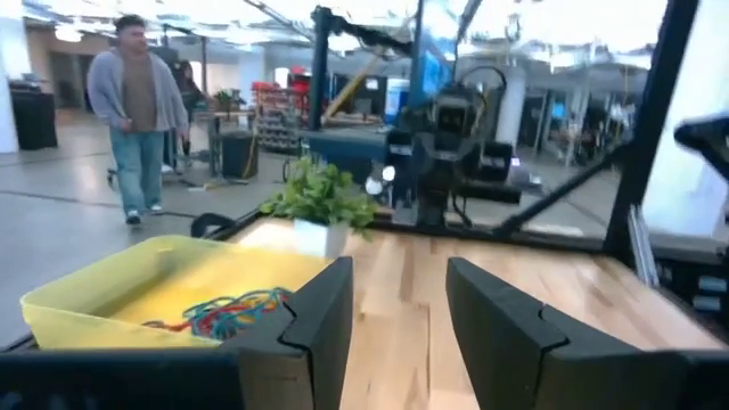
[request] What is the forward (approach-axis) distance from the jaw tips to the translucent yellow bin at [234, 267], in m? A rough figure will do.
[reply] Something like 0.27 m.
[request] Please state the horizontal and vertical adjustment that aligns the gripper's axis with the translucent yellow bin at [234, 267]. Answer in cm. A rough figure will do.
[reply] You'd move 16 cm left and 15 cm down.
